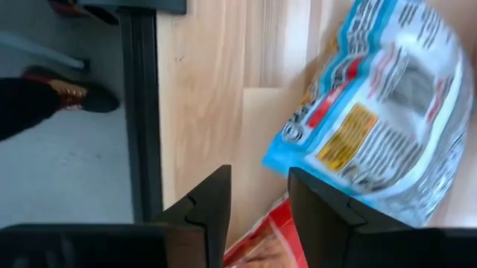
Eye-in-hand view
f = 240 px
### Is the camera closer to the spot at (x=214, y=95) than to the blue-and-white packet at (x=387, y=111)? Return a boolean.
False

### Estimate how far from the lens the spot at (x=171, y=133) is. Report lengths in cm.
Somewhere near 15.9 cm.

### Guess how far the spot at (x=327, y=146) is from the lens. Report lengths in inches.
That's 4.8 in.

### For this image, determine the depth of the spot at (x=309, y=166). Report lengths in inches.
It's about 4.8 in away.

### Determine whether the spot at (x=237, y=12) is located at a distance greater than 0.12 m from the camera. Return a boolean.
True

